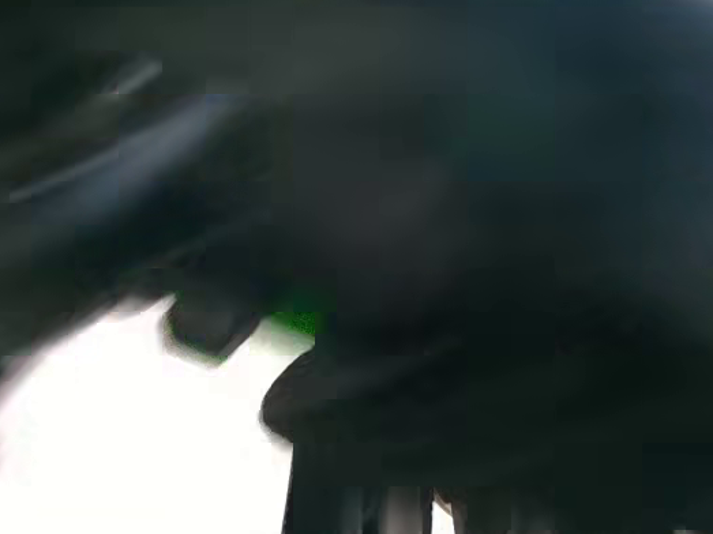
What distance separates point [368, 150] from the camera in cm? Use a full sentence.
The scene depth at point [368, 150] is 6.1 cm.
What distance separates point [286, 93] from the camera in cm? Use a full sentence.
The scene depth at point [286, 93] is 6.2 cm.
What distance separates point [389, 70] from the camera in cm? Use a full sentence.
The scene depth at point [389, 70] is 6.0 cm.
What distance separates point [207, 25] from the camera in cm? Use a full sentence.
The scene depth at point [207, 25] is 6.1 cm.
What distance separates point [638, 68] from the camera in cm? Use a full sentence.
The scene depth at point [638, 68] is 5.9 cm.
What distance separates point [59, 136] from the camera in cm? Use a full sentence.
The scene depth at point [59, 136] is 6.7 cm.
